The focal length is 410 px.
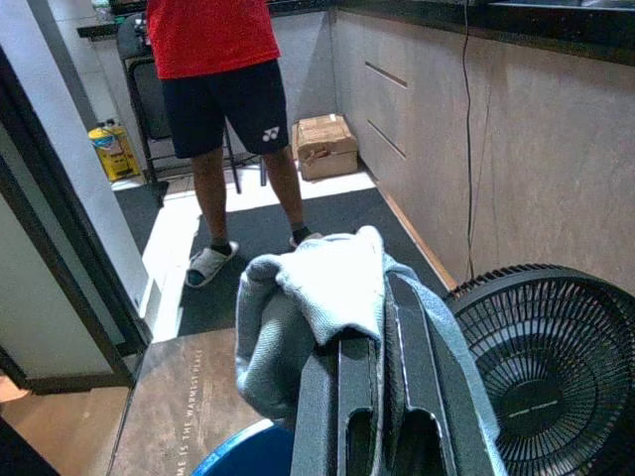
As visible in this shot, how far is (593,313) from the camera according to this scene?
47.7 centimetres

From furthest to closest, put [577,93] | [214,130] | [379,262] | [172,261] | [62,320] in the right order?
[172,261]
[214,130]
[62,320]
[577,93]
[379,262]

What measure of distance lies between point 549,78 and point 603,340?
0.436 m

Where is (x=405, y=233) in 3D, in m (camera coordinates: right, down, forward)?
(0.320, -0.019, 1.579)

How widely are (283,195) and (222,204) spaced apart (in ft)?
0.708

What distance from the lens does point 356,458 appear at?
0.216 ft

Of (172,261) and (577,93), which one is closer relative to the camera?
(577,93)

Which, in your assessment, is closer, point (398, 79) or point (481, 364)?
point (481, 364)

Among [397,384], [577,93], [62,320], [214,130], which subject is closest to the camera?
[397,384]

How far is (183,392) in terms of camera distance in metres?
1.098

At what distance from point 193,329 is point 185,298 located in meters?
0.160

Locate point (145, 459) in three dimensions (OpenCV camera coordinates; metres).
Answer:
(-0.417, 0.522, 0.962)

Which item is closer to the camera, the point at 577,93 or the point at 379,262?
the point at 379,262

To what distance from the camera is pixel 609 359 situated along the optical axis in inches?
19.44

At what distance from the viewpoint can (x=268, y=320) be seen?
103mm

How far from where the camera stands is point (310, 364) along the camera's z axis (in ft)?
0.256

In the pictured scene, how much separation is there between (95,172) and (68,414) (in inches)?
25.70

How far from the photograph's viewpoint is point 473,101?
0.932 metres

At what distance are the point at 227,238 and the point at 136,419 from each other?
2.247ft

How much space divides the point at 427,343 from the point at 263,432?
0.427 metres

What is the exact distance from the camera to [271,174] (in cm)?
139.3

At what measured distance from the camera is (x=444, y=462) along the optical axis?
6.6cm

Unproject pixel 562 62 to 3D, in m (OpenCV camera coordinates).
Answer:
(0.379, -0.278, 0.646)
